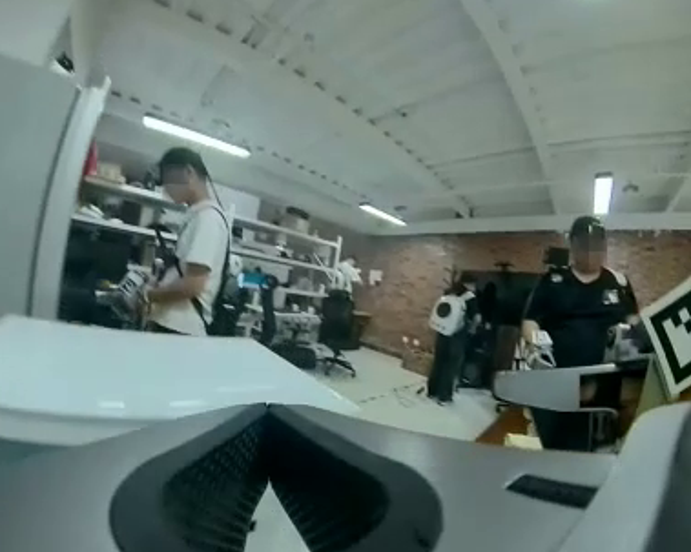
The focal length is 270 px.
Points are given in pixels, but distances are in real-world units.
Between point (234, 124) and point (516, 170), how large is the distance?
3609mm

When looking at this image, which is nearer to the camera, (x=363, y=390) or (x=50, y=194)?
(x=50, y=194)

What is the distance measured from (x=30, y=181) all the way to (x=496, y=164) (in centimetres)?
410.7

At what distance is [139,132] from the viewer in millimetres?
2614

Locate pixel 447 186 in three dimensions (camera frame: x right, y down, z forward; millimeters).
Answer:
(1580, -1322, 4128)

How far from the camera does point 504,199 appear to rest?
4265mm

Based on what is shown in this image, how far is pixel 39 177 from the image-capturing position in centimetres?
29.4

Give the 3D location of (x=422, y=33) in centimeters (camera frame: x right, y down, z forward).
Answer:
(63.6, -166.4, 158.8)

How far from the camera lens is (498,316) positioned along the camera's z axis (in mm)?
3864

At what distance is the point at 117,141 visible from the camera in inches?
96.37

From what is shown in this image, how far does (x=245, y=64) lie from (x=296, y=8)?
23.89 inches

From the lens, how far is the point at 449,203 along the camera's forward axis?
4529 mm

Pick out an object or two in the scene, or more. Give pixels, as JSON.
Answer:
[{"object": "brick wall", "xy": [500, 263]}]

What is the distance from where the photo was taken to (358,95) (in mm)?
2346

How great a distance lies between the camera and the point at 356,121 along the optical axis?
267.5cm

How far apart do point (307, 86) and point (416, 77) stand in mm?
952

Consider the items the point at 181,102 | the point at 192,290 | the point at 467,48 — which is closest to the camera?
the point at 192,290
